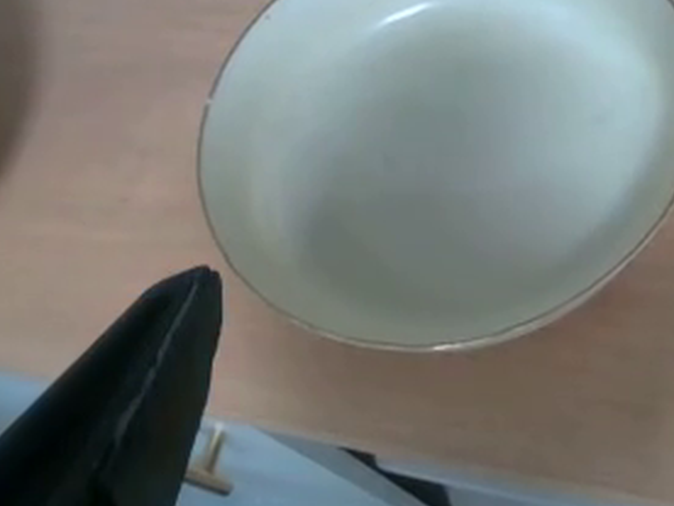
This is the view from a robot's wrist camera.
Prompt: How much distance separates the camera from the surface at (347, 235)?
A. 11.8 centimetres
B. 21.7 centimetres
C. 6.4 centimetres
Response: B

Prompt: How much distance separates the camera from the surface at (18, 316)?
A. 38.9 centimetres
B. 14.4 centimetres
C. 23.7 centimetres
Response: C

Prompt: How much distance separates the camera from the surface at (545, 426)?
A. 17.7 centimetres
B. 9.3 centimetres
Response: A

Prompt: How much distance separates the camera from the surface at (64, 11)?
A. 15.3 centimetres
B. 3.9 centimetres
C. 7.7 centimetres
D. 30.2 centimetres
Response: D

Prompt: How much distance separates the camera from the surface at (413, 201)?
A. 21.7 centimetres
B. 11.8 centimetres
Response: A

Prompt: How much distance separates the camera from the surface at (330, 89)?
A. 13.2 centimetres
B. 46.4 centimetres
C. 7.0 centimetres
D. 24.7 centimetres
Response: D

